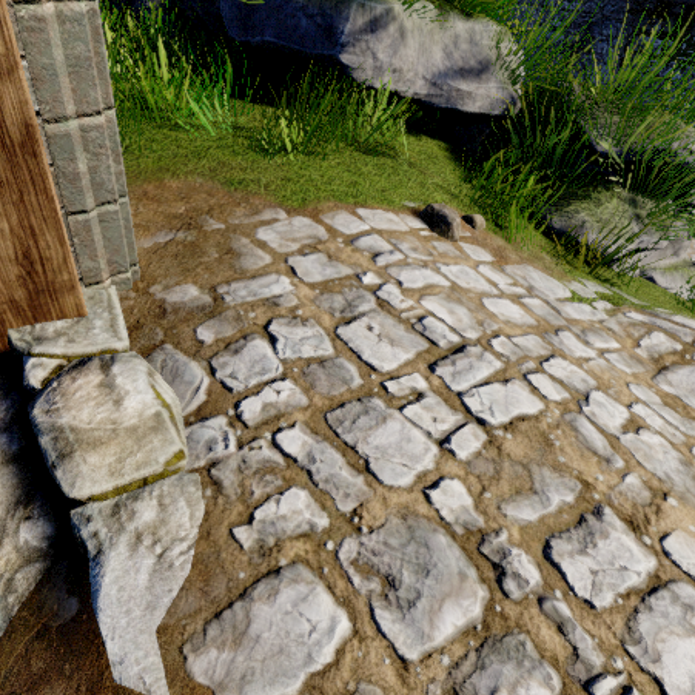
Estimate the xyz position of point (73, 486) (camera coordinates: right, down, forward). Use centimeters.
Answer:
(-90, 46, 153)

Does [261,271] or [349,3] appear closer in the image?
[261,271]

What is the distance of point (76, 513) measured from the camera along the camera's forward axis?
1478mm

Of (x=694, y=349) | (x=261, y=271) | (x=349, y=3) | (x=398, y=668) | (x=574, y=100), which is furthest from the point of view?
(x=574, y=100)

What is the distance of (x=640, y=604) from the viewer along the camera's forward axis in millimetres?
1642

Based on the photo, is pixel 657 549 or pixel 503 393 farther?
pixel 503 393

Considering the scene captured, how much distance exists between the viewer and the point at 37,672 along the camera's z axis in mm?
1240

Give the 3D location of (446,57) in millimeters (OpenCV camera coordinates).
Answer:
(861, -2606, 4601)

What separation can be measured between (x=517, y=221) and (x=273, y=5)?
2720 millimetres

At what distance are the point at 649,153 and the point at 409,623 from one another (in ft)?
16.0

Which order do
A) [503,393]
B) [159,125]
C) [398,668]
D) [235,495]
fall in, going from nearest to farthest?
[398,668]
[235,495]
[503,393]
[159,125]

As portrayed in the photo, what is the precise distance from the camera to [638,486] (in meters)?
2.02

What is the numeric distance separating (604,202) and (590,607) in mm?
4078

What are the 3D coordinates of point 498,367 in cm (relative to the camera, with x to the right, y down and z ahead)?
(68, 9, 235)

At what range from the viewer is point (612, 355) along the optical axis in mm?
3036

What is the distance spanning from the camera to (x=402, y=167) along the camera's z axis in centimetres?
415

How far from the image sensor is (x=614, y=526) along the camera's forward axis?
72.7 inches

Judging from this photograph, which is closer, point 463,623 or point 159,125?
point 463,623

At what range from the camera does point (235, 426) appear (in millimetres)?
1849

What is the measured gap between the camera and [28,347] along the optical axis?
1852 millimetres

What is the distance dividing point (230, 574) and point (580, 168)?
452 centimetres

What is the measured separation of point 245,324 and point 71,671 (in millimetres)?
1412

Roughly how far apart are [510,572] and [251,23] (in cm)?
472
